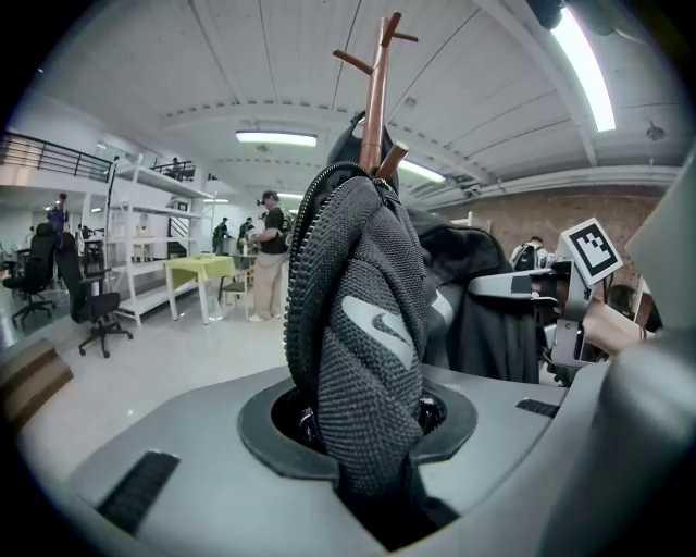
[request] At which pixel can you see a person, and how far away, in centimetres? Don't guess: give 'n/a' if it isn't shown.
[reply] [266, 256], 180 cm
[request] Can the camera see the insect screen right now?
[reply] No.
